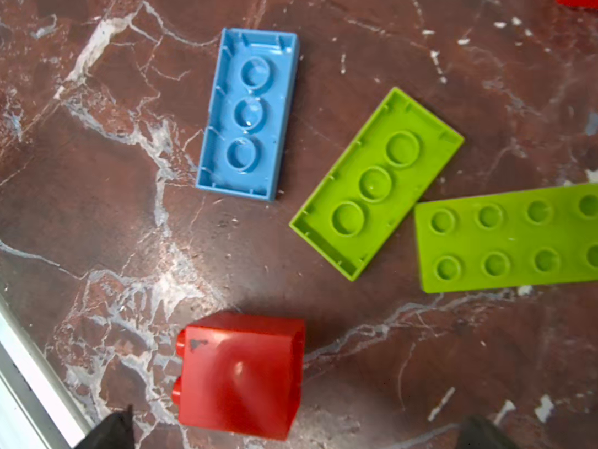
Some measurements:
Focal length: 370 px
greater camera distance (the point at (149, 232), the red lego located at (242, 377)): the point at (149, 232)
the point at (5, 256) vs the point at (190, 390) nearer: the point at (190, 390)
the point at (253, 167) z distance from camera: 0.153 meters
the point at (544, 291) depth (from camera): 0.143 meters
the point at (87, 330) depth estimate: 0.170 meters
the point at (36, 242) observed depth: 0.177 meters
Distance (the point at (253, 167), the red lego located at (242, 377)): 0.075 meters
